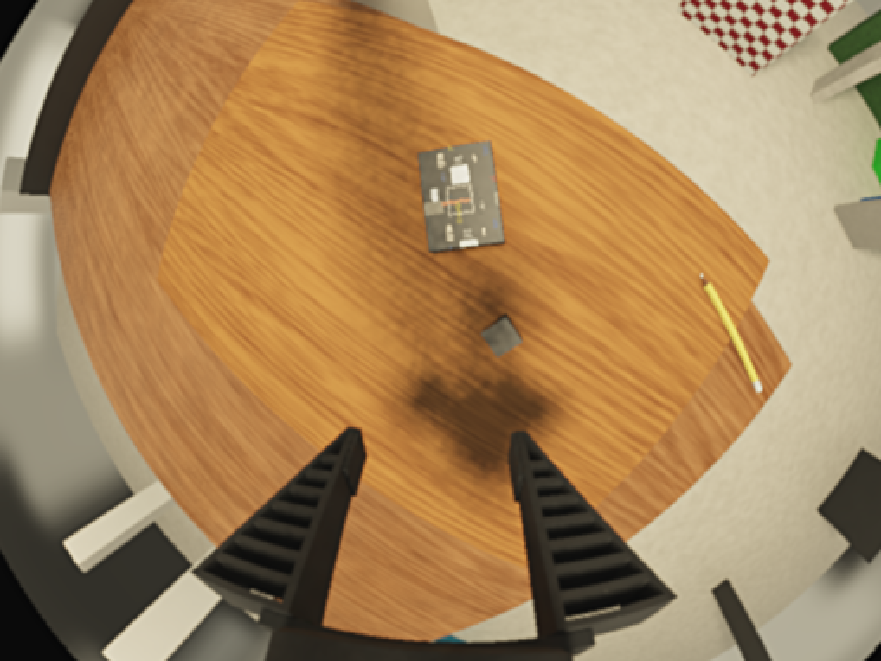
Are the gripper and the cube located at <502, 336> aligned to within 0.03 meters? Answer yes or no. no
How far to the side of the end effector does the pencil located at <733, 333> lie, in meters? right: 0.245
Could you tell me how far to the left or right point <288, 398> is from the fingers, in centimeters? left: 16.7
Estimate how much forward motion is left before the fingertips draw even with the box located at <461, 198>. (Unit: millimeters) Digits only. 140
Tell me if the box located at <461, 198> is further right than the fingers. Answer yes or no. yes
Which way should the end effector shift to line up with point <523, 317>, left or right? right
